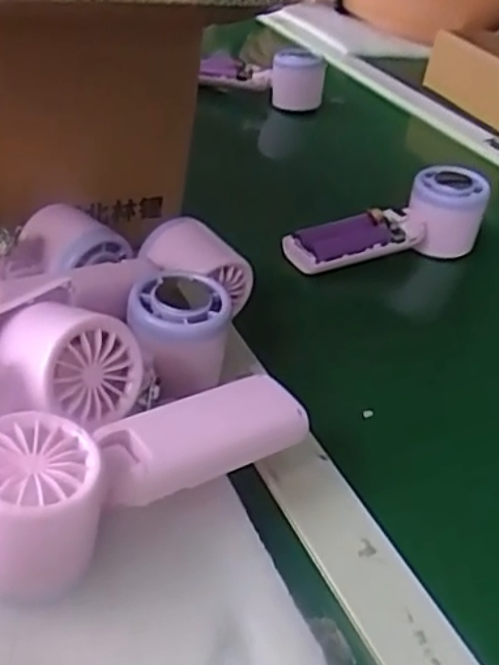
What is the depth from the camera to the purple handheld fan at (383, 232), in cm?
57.0
